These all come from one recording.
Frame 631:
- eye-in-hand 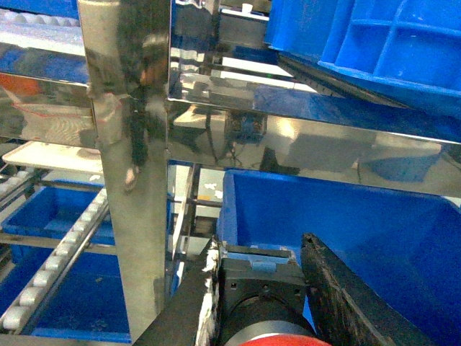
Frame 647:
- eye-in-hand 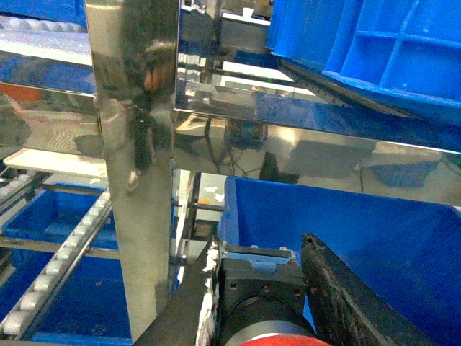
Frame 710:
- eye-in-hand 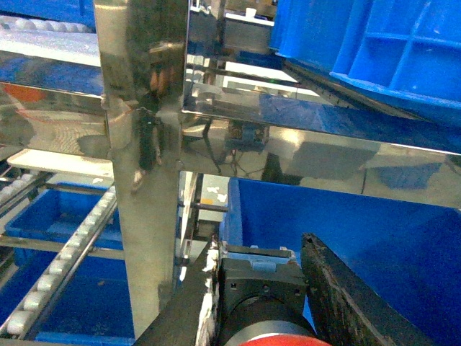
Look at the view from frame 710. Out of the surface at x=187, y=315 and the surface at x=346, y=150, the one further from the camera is the surface at x=346, y=150.
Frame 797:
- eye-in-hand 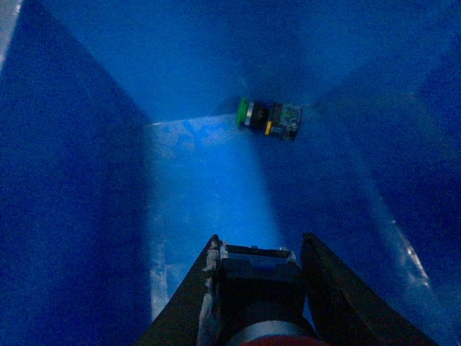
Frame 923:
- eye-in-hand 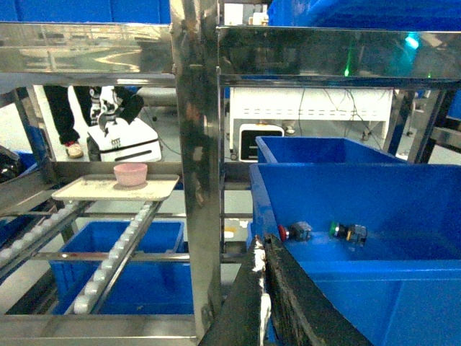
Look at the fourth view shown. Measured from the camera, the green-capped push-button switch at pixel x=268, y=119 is 13.8 inches away.
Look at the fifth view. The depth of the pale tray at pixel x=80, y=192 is 37.2 inches.
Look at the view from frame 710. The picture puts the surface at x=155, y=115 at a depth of 5.6 inches.
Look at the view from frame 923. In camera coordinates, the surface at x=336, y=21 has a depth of 11.0 inches.
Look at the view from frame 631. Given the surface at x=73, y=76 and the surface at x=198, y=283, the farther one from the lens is the surface at x=73, y=76.
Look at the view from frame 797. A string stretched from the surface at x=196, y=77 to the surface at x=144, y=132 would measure 3.8 inches.
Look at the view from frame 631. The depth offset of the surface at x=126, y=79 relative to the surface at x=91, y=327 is -27.5 inches.
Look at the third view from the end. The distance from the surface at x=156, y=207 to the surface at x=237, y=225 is 10.5 inches.
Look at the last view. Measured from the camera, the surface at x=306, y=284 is 3.0 inches away.
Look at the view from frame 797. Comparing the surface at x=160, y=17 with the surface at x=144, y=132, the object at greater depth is the surface at x=144, y=132.
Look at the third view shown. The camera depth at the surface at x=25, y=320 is 17.2 inches.
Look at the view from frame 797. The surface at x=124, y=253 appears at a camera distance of 11.5 inches.
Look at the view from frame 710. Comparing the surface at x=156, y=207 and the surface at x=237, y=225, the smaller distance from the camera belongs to the surface at x=156, y=207.
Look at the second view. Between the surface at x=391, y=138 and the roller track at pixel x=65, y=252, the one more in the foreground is the surface at x=391, y=138.
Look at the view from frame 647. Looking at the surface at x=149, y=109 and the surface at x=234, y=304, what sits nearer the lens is the surface at x=234, y=304.
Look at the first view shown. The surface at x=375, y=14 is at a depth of 5.3 inches.
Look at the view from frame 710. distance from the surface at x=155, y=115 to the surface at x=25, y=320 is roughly 18.6 inches
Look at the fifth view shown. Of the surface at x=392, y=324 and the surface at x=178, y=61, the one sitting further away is the surface at x=392, y=324.
